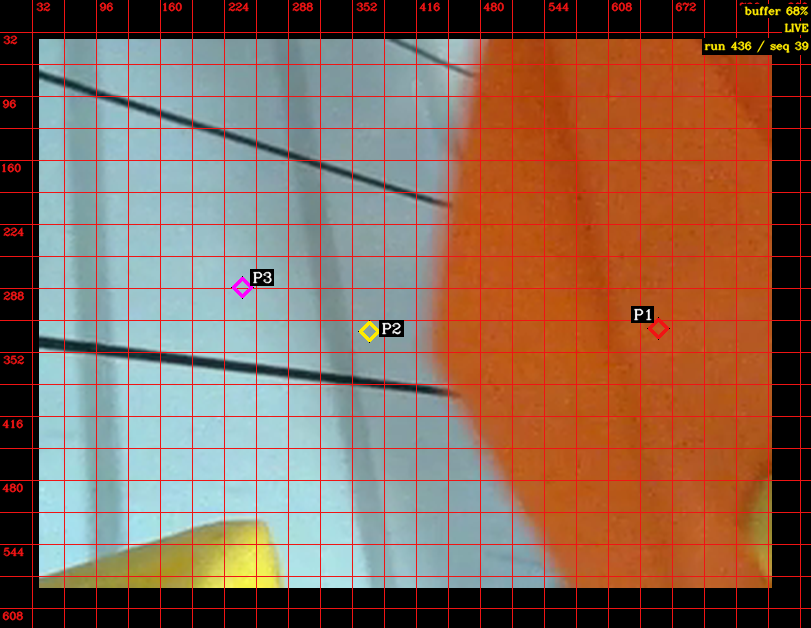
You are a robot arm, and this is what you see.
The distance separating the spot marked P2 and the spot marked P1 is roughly 223 mm.
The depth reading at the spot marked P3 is 379 mm.
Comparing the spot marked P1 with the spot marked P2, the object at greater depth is the spot marked P2.
